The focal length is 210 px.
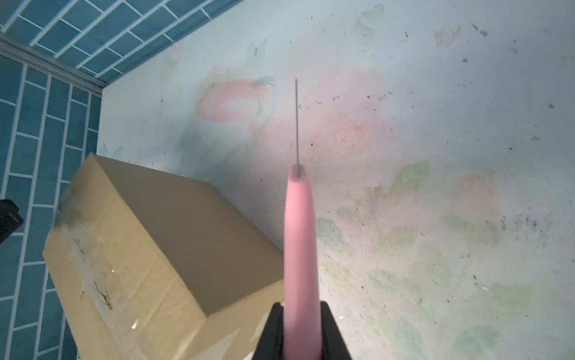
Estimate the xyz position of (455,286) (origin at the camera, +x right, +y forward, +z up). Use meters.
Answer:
(0.175, 0.207, -0.104)

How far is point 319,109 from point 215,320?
0.897ft

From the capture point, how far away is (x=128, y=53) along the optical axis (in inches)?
23.46

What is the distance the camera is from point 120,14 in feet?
1.651

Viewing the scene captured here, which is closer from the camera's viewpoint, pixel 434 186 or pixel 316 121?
pixel 434 186

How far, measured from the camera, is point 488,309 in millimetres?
192

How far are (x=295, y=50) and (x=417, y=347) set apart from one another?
413 millimetres

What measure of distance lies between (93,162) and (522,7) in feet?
1.596

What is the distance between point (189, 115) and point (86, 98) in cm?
44.7

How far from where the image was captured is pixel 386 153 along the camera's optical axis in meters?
0.264

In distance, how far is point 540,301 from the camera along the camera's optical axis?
0.177 meters

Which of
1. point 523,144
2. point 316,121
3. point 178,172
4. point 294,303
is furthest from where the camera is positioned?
point 178,172

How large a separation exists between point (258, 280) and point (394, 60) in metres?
0.304

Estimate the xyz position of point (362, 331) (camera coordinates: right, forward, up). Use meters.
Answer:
(0.088, 0.238, -0.167)

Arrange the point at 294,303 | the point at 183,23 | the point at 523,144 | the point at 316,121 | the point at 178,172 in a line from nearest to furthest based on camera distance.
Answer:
the point at 294,303, the point at 523,144, the point at 316,121, the point at 178,172, the point at 183,23

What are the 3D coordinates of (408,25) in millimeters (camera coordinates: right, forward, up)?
(159, 282, 189)

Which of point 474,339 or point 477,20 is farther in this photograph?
point 477,20

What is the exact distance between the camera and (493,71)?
22.9 centimetres

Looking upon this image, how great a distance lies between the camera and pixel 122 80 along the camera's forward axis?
0.609 m

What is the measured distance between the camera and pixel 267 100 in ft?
1.205

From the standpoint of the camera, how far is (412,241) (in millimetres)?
232

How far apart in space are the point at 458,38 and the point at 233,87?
0.343 m

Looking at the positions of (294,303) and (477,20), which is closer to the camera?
(294,303)
